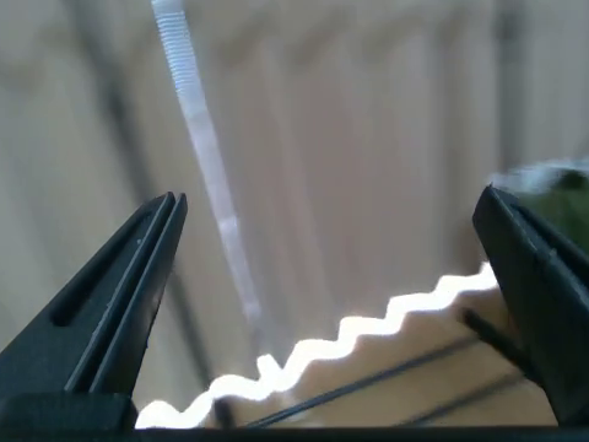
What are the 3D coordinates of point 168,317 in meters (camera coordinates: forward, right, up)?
(0.989, -0.313, -0.237)

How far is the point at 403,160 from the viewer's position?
3.460 ft

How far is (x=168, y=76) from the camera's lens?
792 millimetres

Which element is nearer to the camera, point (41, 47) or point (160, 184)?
point (41, 47)

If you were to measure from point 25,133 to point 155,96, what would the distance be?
0.251m

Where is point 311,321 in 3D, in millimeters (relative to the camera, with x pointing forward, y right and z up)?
(1127, 43, -280)

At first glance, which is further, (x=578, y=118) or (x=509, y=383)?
(x=578, y=118)

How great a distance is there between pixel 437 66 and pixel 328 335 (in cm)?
77.8

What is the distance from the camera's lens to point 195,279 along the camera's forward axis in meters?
0.999

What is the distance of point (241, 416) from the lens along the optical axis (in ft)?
3.350

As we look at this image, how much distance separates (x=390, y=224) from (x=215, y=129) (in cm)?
54.4

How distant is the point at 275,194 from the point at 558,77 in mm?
904

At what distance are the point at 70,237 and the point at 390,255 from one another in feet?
2.656

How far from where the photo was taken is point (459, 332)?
1126 mm

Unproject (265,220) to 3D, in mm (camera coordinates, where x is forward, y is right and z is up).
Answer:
(987, -74, 2)

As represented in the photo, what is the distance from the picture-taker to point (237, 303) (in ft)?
3.297

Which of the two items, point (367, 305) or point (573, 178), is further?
point (367, 305)

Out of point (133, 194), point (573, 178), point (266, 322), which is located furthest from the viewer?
point (266, 322)

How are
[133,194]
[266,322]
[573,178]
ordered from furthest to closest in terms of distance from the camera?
[266,322] > [133,194] > [573,178]

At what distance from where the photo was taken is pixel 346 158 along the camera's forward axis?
99.7 cm

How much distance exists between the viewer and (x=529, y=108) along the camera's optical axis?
1145mm

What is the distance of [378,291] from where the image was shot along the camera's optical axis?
3.841 feet

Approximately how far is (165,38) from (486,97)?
823mm
